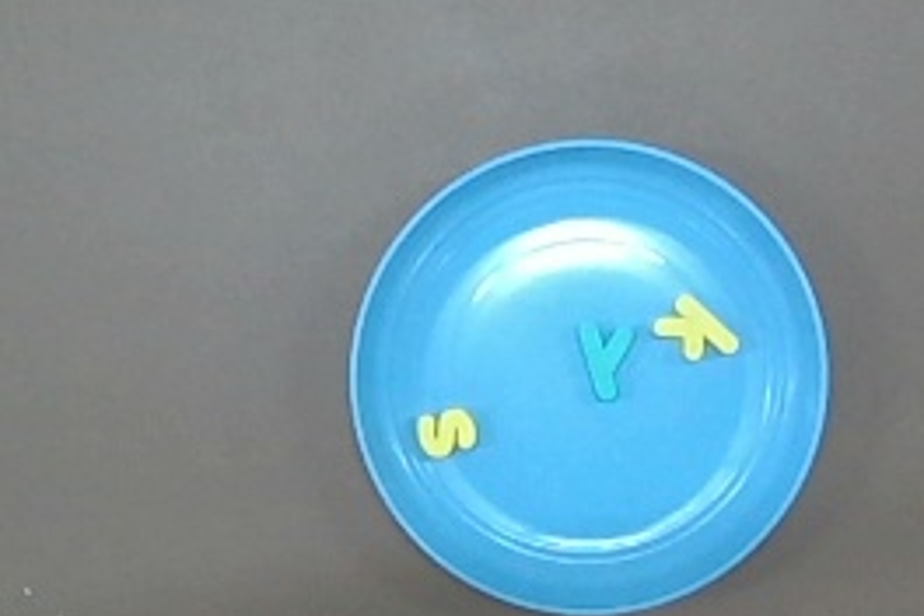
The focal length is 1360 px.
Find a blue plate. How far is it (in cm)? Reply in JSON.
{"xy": [593, 358], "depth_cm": 57.5}
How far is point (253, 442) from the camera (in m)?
0.587
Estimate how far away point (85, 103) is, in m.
0.572
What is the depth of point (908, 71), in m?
0.576
